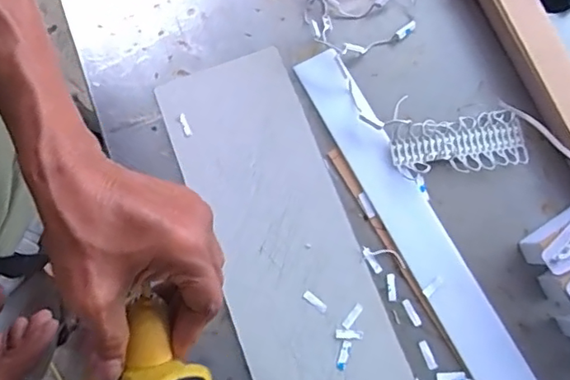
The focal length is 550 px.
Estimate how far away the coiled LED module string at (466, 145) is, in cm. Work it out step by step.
Edges: (389, 149), (524, 132)
True size: about 13.7 cm
Apparent size = sqrt((524 - 389)^2 + (149 - 132)^2) = 136 px
Distance = focal length * true size / apparent size = 550 * 13.7 / 136 = 55.4 cm
